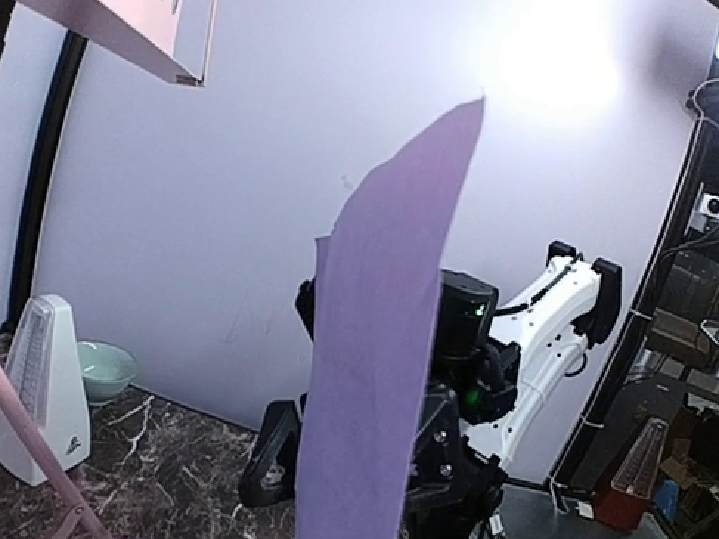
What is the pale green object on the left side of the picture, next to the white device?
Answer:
A bowl
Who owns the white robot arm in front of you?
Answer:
I can't tell who owns it from the photo.
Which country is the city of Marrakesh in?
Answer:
Morocco
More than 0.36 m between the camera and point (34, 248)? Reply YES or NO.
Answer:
YES
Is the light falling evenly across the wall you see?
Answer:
No, there is a bright glare on the upper right part of the wall.
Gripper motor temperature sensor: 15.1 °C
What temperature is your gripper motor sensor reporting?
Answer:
15.1 °C
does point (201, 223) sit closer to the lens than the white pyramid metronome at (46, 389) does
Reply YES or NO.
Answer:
NO
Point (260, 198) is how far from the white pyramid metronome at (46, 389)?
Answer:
The vector from the white pyramid metronome at (46, 389) to point (260, 198) has a length of 0.415 m.
